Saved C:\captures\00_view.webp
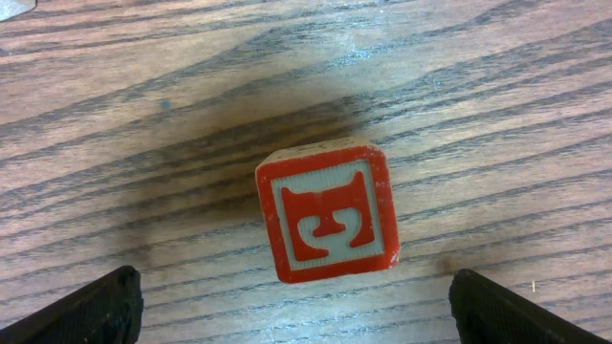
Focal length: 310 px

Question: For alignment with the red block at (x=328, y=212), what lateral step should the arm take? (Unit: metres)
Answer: 0.006 m right to line up with the red block at (x=328, y=212).

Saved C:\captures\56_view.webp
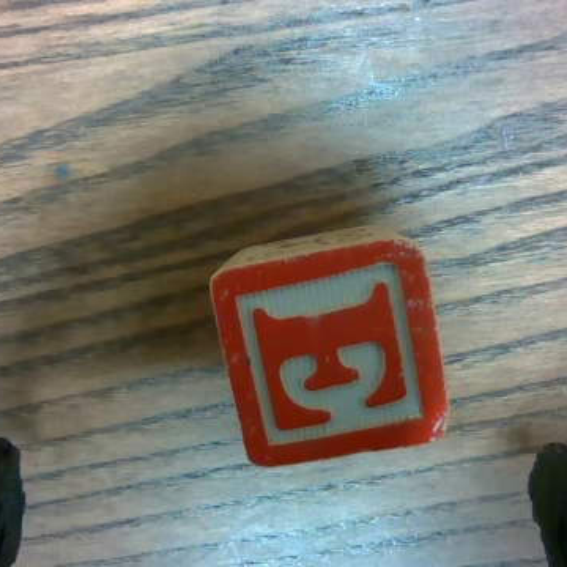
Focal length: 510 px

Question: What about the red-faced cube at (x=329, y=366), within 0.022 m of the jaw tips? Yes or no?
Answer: No

